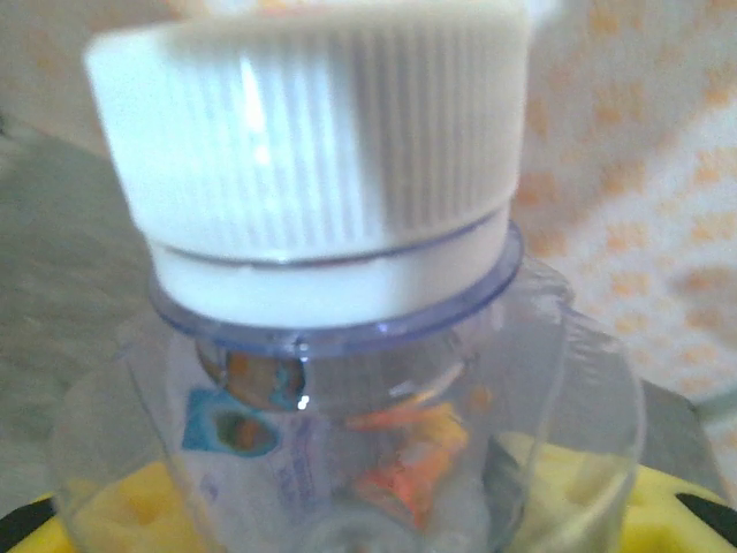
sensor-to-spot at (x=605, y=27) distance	410 millimeters.
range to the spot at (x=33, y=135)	556 millimeters.
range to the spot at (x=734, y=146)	474 millimeters.
